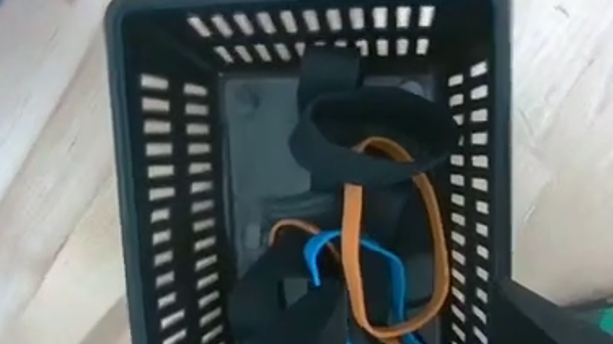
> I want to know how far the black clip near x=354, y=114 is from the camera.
17.9 centimeters.
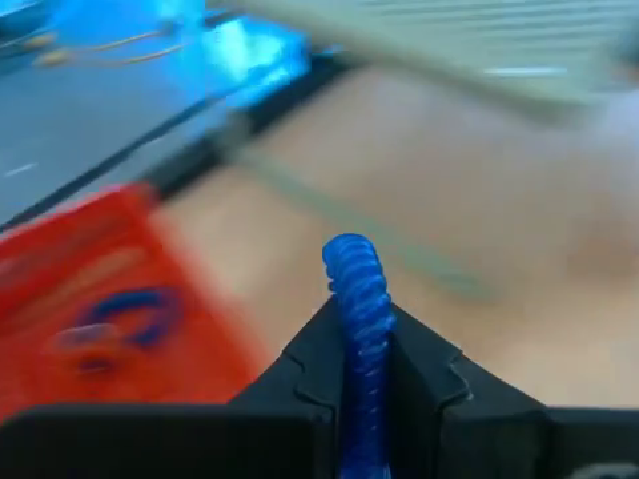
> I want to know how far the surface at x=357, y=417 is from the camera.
8.2 centimeters.
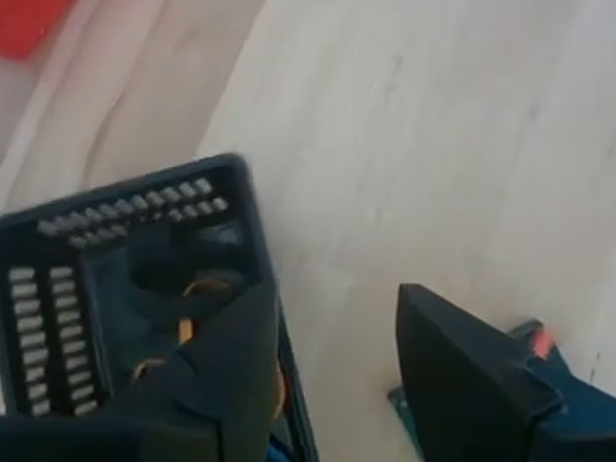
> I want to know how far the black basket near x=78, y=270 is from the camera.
25.6 centimeters.
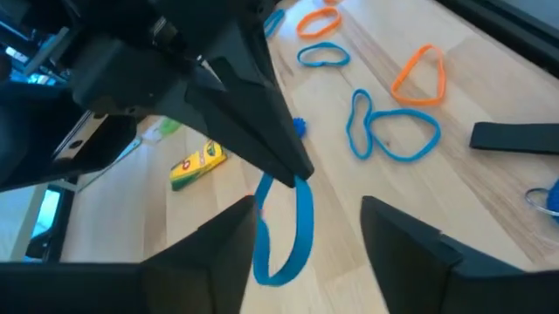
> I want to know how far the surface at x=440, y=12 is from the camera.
29.1 centimeters.
